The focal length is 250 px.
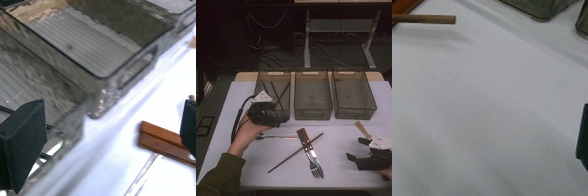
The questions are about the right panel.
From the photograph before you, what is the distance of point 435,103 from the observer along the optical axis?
162 mm

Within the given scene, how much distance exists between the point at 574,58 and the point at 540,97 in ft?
0.170

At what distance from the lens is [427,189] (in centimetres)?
12.6

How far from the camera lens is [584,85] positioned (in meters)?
0.183

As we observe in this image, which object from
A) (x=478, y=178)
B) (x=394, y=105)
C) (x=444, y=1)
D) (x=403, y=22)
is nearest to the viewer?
(x=478, y=178)

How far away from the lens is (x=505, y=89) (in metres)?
0.176

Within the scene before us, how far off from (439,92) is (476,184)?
68 mm

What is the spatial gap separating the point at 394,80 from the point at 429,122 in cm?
4.6

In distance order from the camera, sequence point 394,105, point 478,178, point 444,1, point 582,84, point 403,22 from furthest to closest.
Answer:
point 444,1 > point 403,22 > point 582,84 > point 394,105 > point 478,178

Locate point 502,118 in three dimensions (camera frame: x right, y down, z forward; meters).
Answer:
(0.007, 0.013, 0.159)

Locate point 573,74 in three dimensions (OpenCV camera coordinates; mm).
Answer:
(59, -17, 190)

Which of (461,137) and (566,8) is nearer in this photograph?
(461,137)

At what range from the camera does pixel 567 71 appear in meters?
0.191

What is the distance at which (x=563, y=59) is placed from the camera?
20.0 centimetres

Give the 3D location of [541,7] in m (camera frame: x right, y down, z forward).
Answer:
(0.043, -0.078, 0.223)

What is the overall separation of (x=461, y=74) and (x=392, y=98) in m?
0.052

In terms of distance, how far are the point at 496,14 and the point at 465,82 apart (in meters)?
0.092

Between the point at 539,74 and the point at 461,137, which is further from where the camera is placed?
the point at 539,74

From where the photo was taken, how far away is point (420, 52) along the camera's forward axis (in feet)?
0.637

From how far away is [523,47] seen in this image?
206 mm

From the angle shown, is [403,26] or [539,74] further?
[403,26]

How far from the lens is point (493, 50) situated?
0.202 m

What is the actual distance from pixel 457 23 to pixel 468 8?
0.089 feet
